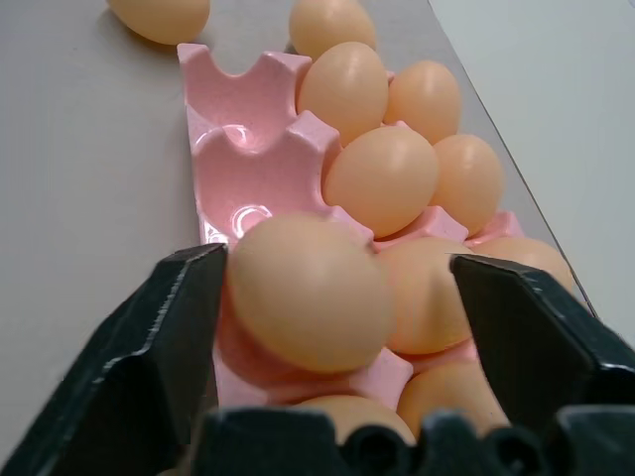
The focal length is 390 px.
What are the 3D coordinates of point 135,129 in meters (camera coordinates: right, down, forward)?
(-0.073, -0.044, 0.160)

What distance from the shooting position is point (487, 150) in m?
0.17

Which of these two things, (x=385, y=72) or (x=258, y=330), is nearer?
(x=258, y=330)

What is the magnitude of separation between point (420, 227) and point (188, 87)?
0.346ft

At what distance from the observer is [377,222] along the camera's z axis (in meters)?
0.14

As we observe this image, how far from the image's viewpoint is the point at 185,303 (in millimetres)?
68

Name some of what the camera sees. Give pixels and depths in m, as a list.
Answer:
- egg [313,293]: 0.097 m

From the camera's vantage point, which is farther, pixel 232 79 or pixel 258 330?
pixel 232 79

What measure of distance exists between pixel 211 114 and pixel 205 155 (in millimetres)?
40

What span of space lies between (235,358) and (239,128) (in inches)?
4.10

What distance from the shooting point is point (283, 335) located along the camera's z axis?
0.10 metres

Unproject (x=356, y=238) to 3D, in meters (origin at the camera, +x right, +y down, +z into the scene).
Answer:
(0.015, 0.001, 0.136)

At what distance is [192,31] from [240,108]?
44 mm

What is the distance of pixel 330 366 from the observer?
100mm

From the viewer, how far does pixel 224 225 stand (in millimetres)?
139

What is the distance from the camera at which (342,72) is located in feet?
0.54

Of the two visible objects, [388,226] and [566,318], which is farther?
[388,226]

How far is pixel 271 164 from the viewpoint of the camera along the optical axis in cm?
14.9
